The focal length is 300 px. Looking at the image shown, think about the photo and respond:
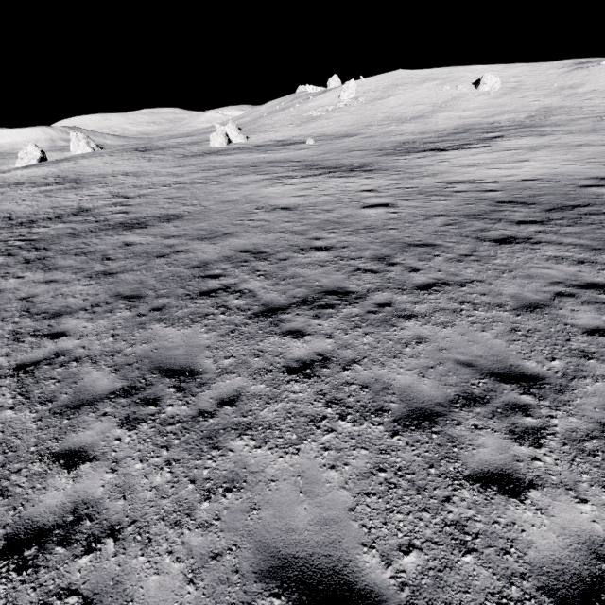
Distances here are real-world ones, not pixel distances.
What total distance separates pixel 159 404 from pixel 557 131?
37.7 metres

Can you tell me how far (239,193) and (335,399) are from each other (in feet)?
57.6

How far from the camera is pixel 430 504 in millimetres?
3500

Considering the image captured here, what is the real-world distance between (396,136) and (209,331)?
37.8 metres

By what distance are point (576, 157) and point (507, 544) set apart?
971 inches

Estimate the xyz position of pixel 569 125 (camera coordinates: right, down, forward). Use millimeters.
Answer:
(25740, -17084, 29156)

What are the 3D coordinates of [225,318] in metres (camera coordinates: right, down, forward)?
(-1.85, 0.38, 7.27)

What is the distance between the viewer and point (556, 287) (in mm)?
7086

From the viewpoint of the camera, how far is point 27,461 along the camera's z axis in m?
4.45

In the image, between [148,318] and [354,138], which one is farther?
[354,138]

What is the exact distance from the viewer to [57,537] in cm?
356

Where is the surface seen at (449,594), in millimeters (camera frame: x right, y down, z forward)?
(1384, 2745, 2848)

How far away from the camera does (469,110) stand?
142ft

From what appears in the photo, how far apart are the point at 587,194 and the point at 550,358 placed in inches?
487

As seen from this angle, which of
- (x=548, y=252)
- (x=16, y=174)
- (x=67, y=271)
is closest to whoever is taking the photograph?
(x=548, y=252)

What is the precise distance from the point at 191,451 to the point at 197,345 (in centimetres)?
252

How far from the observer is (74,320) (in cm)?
780

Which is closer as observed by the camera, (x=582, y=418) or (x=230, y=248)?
(x=582, y=418)

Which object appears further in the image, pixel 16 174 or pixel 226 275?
pixel 16 174

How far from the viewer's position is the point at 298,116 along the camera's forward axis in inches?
2295

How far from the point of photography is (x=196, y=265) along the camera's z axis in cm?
1023

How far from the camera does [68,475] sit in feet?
13.8

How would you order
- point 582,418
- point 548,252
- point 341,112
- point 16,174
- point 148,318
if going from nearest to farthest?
point 582,418, point 148,318, point 548,252, point 16,174, point 341,112
